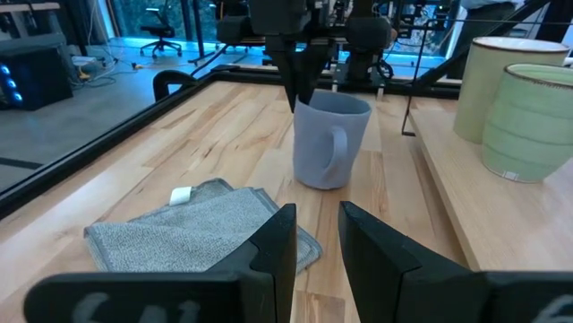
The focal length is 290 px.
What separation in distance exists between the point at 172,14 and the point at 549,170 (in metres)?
5.496

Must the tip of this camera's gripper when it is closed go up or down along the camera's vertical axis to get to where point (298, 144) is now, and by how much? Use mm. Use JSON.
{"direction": "up", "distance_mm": 43}

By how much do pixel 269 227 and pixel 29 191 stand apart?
388 millimetres

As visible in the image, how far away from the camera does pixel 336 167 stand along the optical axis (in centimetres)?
33.0

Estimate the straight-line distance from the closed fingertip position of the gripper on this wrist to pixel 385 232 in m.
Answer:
0.035

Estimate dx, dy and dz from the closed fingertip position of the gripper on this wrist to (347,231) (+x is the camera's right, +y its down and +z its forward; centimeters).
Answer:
(0.8, 0.2, -1.8)

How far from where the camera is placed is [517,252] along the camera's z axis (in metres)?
0.223

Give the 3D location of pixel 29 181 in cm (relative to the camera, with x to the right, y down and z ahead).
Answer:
(-30.5, 2.0, 33.6)

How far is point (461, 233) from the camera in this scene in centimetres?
24.5

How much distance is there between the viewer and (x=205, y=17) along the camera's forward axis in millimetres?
4591

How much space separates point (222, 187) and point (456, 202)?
0.251 m

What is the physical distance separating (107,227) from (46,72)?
346.2 cm

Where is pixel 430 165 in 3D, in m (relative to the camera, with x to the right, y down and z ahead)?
(0.169, 0.001, 0.346)

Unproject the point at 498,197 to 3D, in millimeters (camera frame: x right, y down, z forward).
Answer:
(204, 33, 281)

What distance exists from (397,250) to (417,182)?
0.346m

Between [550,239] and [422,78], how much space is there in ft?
1.748

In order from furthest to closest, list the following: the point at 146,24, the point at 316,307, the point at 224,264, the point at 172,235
the point at 146,24 > the point at 172,235 > the point at 316,307 > the point at 224,264

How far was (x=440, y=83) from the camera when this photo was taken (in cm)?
71.0

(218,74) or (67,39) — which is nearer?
(218,74)

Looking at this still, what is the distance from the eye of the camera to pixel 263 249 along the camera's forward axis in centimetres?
6.9

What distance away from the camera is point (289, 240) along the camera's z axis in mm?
77

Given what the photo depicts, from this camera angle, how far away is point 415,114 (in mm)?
469

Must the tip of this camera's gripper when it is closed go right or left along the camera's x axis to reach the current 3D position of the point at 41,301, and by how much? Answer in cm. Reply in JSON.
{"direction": "left", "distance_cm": 4.2}

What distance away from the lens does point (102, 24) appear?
439.4 cm

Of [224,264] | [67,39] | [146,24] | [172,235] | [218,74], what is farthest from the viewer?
[146,24]

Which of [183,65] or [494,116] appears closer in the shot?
[494,116]
